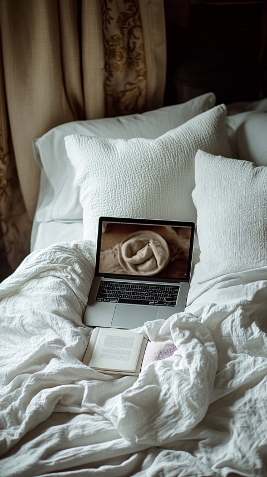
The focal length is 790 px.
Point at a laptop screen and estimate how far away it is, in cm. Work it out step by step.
Location: (144, 249)
Endpoints: (98, 246), (191, 251)
Span in the image = √((191 - 98)² + (251 - 246)²) = 93 px
Actual span ≈ 29.0 cm
Distance = focal length · actual span / span in the image = 790 · 29.0 / 93 = 246.3 cm
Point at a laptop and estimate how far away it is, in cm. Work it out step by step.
Location: (139, 271)
Endpoints: (100, 326), (175, 221)
Span in the image = √((175 - 100)² + (326 - 221)²) = 129 px
Actual span ≈ 39.6 cm
Distance = focal length · actual span / span in the image = 790 · 39.6 / 129 = 242.5 cm
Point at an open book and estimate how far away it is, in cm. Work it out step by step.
Location: (123, 351)
Endpoints: (85, 351), (173, 351)
Span in the image = 173 - 85 = 88 px
Actual span ≈ 24.0 cm
Distance = focal length · actual span / span in the image = 790 · 24.0 / 88 = 215.5 cm
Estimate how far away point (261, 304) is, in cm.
219.2
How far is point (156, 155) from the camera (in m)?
2.568
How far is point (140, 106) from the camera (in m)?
3.081
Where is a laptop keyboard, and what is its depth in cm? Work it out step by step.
Location: (137, 294)
Endpoints: (98, 291), (177, 295)
Span in the image = √((177 - 98)² + (295 - 291)²) = 79 px
Actual span ≈ 24.1 cm
Distance = focal length · actual span / span in the image = 790 · 24.1 / 79 = 241.0 cm
